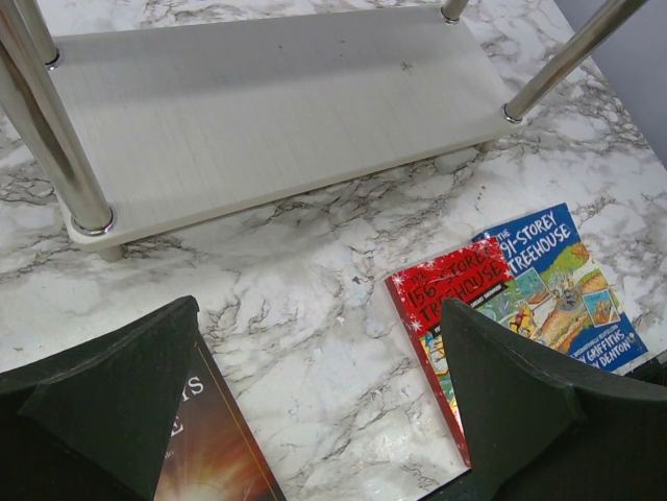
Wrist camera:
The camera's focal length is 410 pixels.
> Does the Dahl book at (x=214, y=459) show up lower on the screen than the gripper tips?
yes
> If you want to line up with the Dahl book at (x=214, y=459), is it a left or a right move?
left
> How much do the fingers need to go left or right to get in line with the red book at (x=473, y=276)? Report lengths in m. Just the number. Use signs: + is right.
0.153
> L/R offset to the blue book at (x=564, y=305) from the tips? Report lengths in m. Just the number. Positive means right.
0.266
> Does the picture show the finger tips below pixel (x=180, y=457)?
no
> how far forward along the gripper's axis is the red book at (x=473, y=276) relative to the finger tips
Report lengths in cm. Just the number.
18.2
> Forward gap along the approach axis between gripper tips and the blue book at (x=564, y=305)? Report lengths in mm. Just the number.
172
